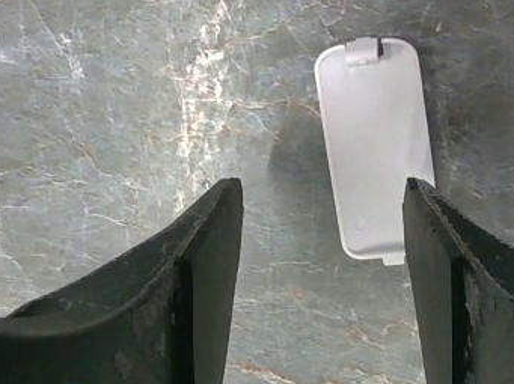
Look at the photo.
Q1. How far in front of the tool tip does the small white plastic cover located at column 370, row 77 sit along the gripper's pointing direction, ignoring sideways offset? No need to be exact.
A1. 0.03 m

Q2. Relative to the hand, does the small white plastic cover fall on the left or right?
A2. right

